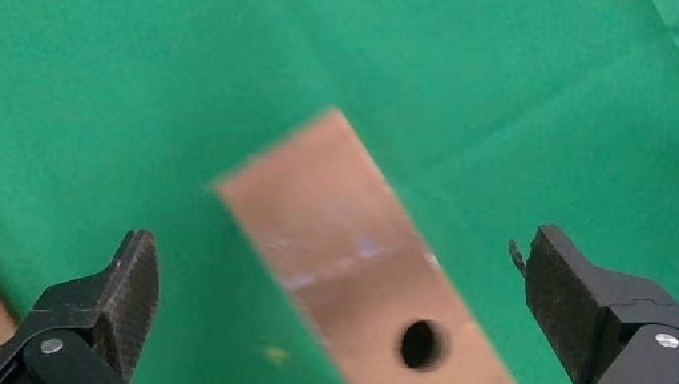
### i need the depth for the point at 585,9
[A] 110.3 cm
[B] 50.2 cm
[B]

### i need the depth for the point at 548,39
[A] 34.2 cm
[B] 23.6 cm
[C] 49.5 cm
[C]

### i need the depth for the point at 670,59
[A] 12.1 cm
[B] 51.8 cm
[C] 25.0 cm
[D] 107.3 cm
[B]

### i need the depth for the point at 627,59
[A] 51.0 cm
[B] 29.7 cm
[A]

